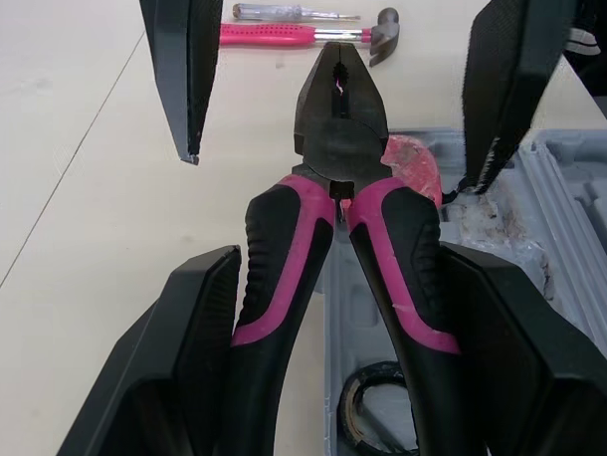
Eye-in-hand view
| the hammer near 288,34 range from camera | 0.36 m. |
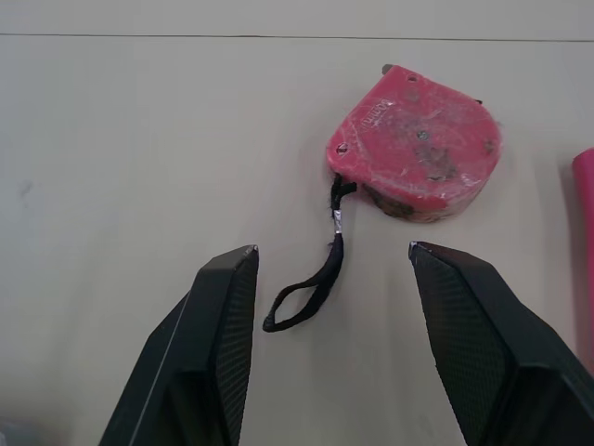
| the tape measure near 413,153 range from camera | 0.14 m. |
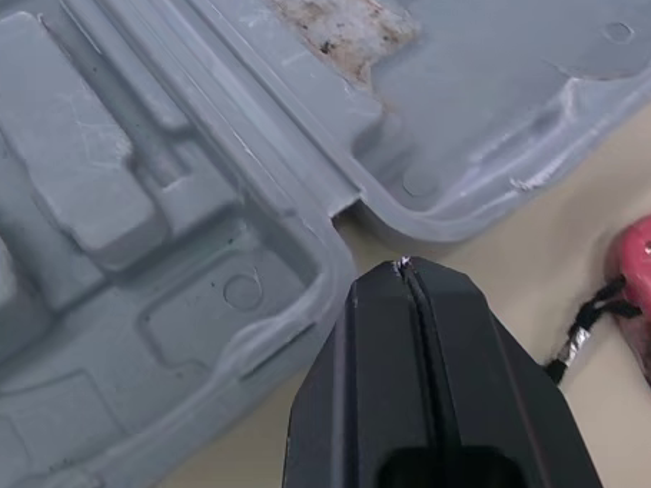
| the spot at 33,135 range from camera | 0.12 m. |
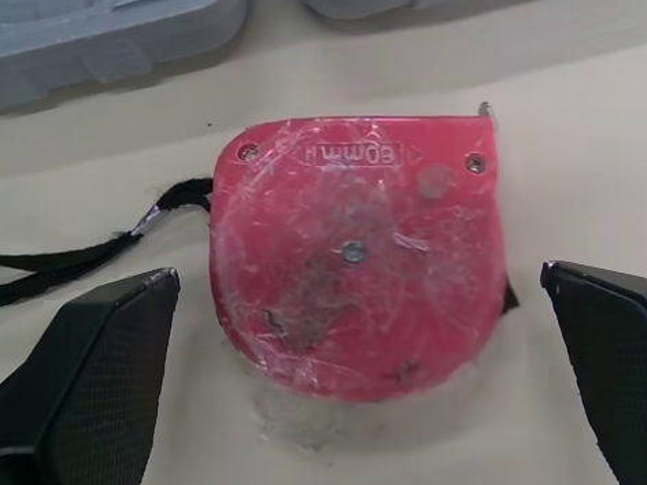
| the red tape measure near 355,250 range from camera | 0.10 m. |
